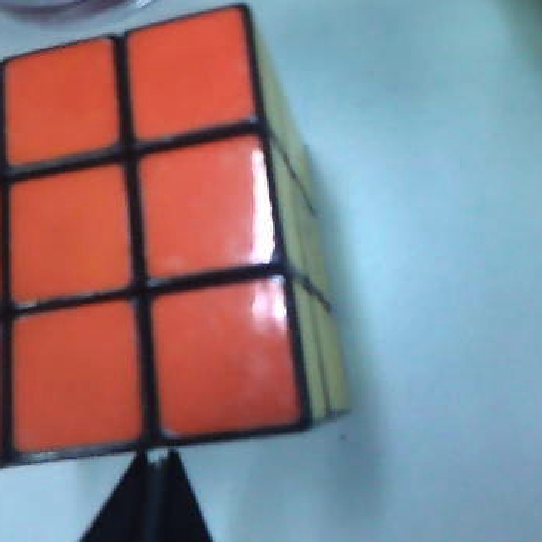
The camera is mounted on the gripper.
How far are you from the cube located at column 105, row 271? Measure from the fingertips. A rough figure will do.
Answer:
About 1 in from the cube located at column 105, row 271.
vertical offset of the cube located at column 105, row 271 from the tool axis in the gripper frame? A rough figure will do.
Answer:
Move 1 in up.
